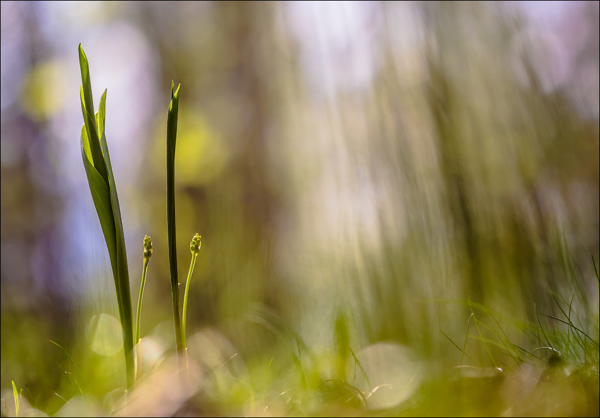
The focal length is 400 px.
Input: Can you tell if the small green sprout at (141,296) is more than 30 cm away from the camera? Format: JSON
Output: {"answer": false}
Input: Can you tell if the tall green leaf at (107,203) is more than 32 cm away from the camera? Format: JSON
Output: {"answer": false}
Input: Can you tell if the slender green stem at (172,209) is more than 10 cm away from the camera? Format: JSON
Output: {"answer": true}
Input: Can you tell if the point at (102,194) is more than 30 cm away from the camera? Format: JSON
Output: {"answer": false}
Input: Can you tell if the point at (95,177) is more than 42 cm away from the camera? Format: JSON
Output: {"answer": false}
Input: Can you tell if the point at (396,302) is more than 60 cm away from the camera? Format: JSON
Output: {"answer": false}
